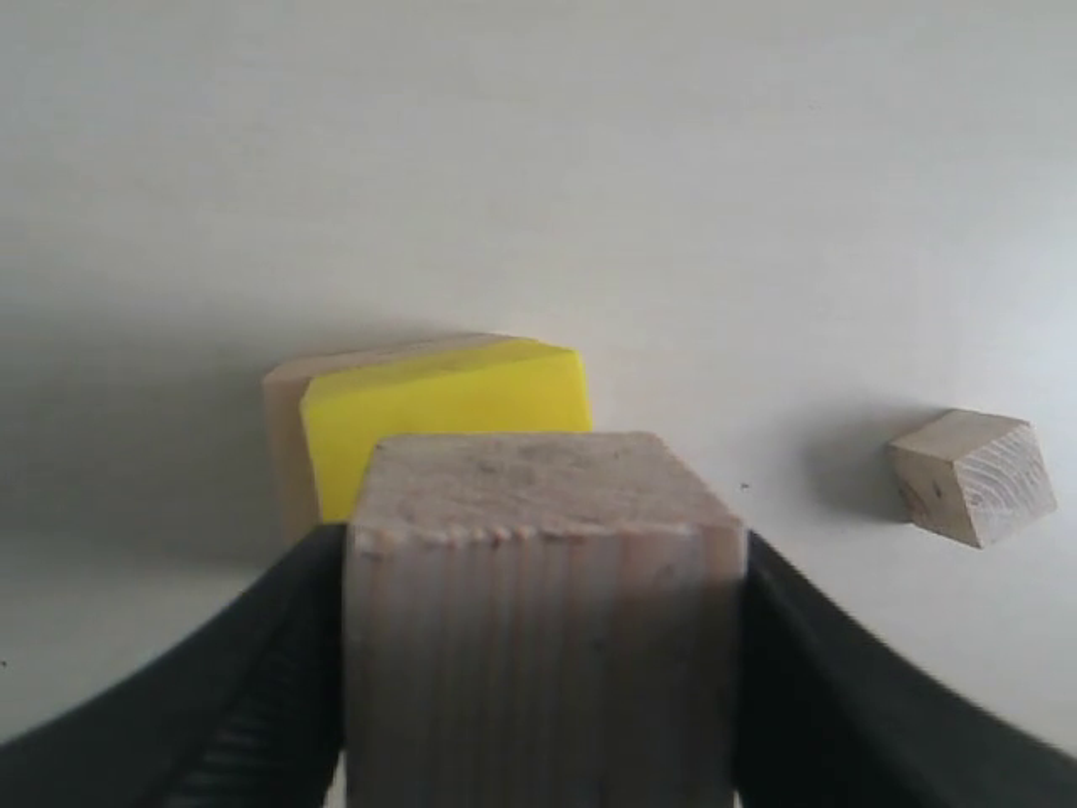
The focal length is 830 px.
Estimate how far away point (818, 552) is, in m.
0.356
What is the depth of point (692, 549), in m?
0.095
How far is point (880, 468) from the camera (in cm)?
36.1
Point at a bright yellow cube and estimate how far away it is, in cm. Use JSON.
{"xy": [507, 386], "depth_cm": 17.6}
